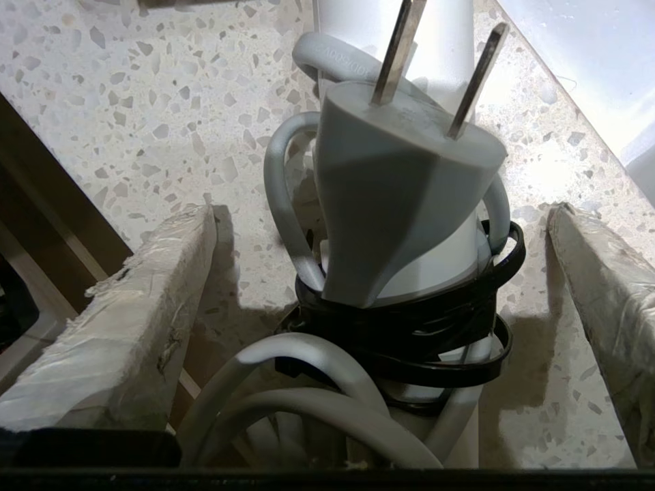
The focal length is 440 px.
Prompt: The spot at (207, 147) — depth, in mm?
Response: 143 millimetres.

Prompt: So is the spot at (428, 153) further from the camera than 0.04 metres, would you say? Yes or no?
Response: Yes.

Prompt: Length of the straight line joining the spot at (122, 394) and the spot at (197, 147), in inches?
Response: 3.7 inches.

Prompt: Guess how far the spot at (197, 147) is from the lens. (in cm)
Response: 14.3 centimetres.

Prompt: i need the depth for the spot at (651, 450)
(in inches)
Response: 2.9 inches.

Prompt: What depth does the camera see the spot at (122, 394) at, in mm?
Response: 68 millimetres.

